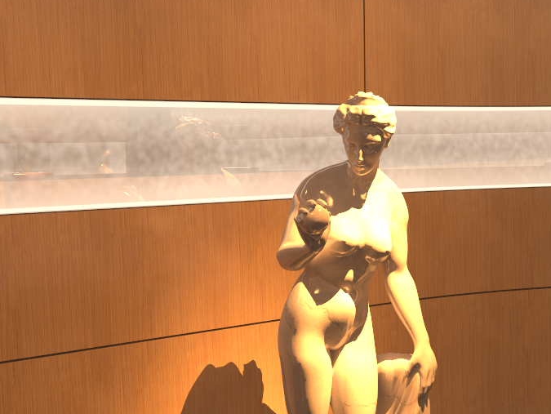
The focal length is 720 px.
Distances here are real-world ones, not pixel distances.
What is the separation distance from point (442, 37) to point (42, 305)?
2183 mm

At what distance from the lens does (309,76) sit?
3.11 meters

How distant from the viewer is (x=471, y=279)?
3593 millimetres

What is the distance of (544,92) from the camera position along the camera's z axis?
12.0 ft

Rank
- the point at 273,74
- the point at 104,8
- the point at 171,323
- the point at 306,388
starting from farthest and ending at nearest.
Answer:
the point at 273,74, the point at 171,323, the point at 104,8, the point at 306,388

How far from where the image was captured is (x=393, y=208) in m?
2.55

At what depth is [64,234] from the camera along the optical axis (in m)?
2.59

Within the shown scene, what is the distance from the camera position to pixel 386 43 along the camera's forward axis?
3.31 metres

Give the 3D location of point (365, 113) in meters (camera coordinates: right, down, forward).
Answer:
(0.29, -0.30, 2.33)

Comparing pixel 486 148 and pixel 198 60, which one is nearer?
pixel 198 60

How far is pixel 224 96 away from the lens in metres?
2.90

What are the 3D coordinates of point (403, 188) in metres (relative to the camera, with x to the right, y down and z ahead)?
(0.60, -0.09, 3.41)

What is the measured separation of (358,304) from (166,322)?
78 centimetres

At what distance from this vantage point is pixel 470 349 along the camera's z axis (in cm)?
362

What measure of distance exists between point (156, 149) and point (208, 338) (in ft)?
2.59

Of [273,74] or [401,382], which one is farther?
[273,74]

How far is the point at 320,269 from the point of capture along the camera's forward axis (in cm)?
248

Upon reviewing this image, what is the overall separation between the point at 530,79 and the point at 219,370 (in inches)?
82.4

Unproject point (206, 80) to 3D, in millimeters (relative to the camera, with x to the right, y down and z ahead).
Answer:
(-271, -499, 2856)

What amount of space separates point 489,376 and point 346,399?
1.42 metres

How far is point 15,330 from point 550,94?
9.00ft

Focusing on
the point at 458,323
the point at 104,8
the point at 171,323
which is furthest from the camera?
the point at 458,323

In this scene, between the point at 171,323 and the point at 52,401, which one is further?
the point at 171,323
